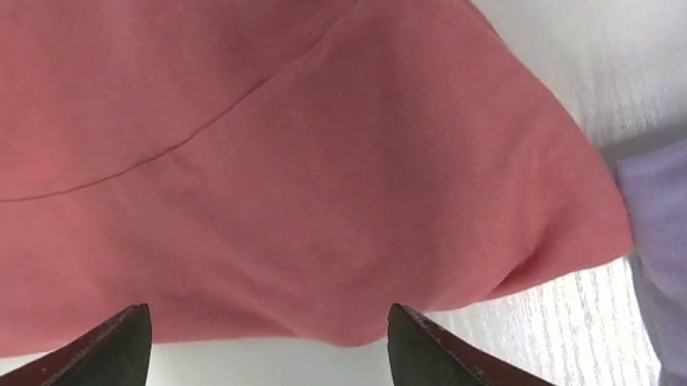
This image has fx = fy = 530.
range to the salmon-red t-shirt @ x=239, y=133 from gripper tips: 96 mm.
